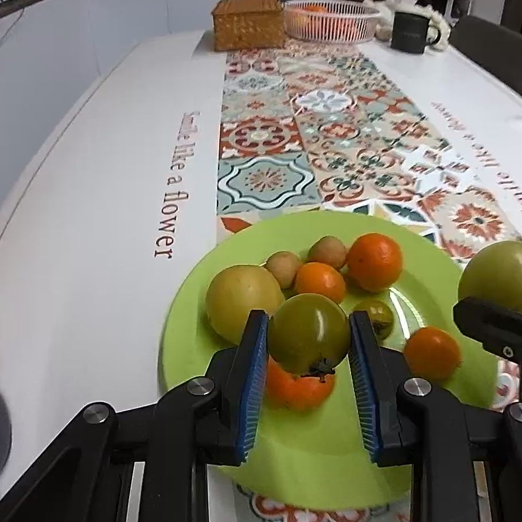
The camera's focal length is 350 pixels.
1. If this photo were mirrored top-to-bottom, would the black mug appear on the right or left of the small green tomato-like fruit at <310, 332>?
right
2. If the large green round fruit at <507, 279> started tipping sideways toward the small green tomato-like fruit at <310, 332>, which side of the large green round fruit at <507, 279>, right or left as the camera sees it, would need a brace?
left
